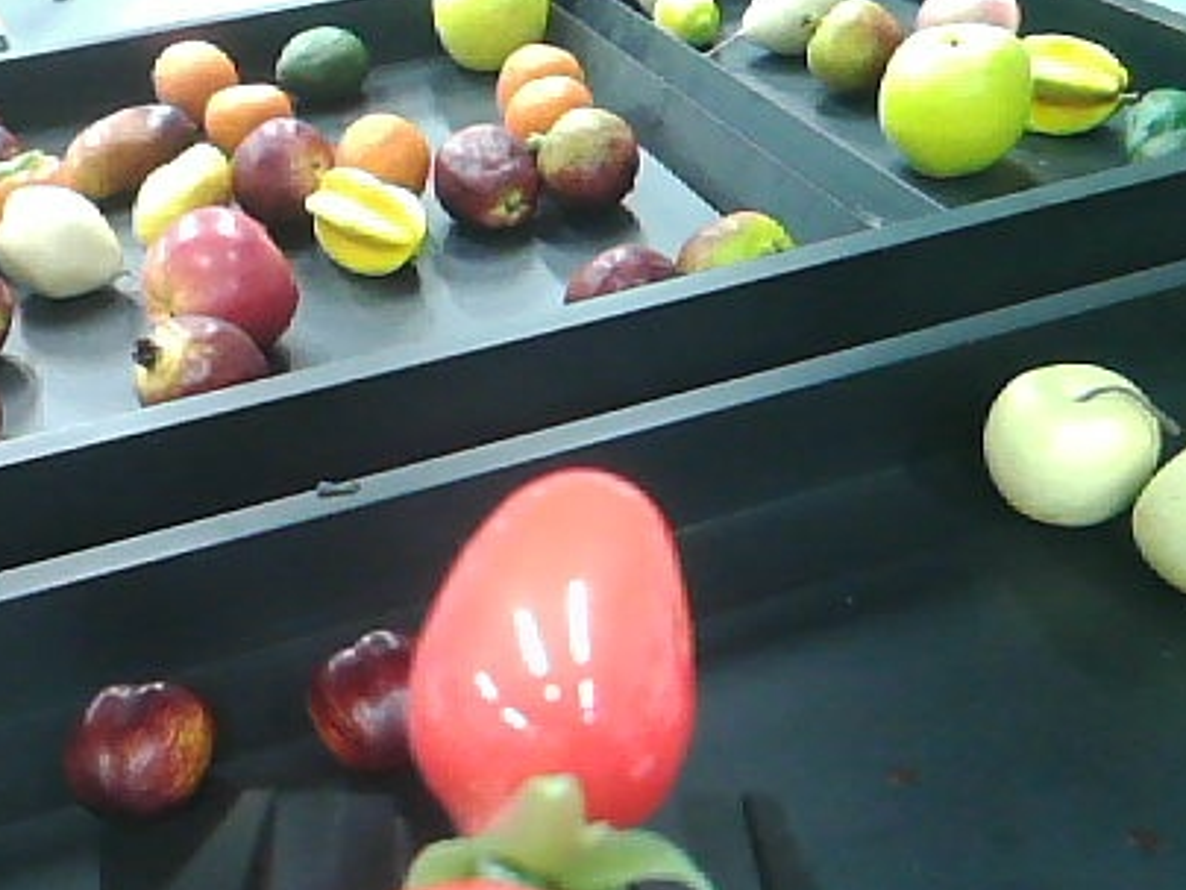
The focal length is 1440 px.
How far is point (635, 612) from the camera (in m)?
0.13
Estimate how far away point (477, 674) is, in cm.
12.7
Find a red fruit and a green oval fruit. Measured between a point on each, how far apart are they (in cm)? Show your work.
Red fruit: pixel (556, 656), depth ≈ 12.8 cm
Green oval fruit: pixel (327, 60), depth ≈ 131.8 cm
Difference across the image ≈ 46.7 cm
Depth difference = 131.8 - 12.8 = 119.0 cm
Straight-line distance = √(difference across the image² + depth difference²) = √(46.7² + 119.0²) = 127.8 cm
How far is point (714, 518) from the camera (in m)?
0.78
